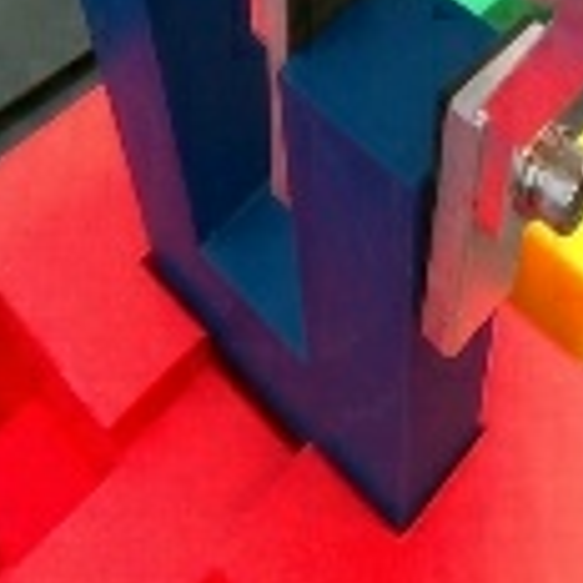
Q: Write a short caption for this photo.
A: A dark blue U-shaped block stands among bright red pieces.
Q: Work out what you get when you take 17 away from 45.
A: 28
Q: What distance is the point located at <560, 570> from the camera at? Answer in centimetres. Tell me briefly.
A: Depth: 17.5 cm.
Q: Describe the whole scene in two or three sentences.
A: A dark blue U-shaped block stands among bright red, flat-faced pieces with stepped edges. A pale metallic plate and a shiny round fitting are at the right, with bits of yellow-orange and green behind them. The picture is blurry and closely cropped.
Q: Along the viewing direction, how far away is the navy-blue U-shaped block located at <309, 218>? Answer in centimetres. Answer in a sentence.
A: It's 15.5 cm away.
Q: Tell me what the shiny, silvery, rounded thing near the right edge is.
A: It looks like a metal fitting or screw head, though the blur makes it hard to be sure.
